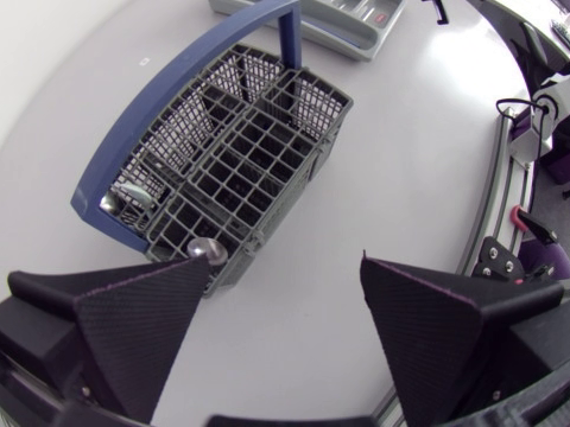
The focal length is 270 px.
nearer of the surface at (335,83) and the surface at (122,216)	the surface at (122,216)
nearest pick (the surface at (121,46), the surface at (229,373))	the surface at (229,373)
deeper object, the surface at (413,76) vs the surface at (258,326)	the surface at (413,76)
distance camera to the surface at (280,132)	22.7 centimeters
